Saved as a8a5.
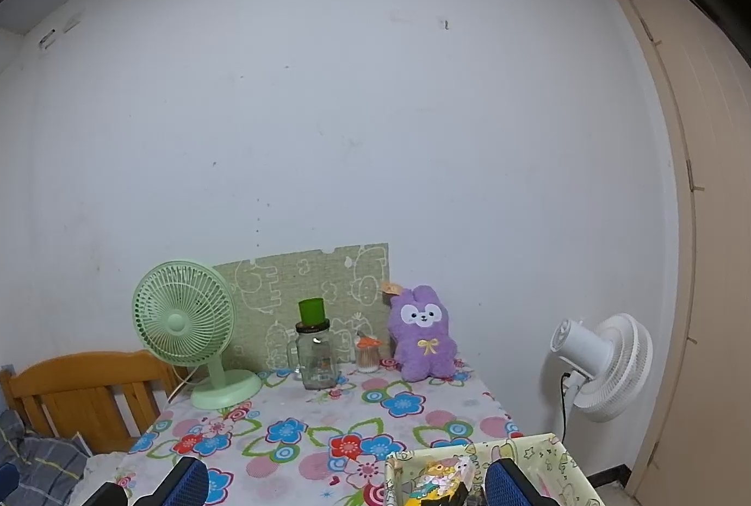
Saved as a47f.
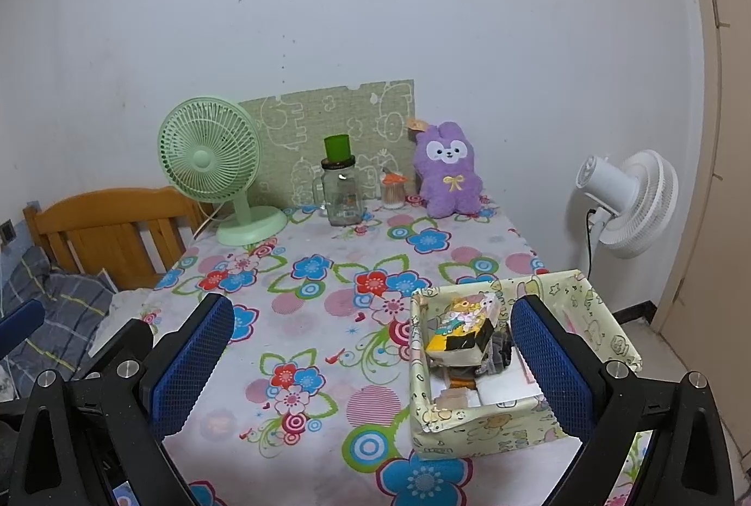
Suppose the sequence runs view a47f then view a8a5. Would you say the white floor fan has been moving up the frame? no
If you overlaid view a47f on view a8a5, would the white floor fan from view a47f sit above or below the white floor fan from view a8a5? above
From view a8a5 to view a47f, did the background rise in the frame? yes
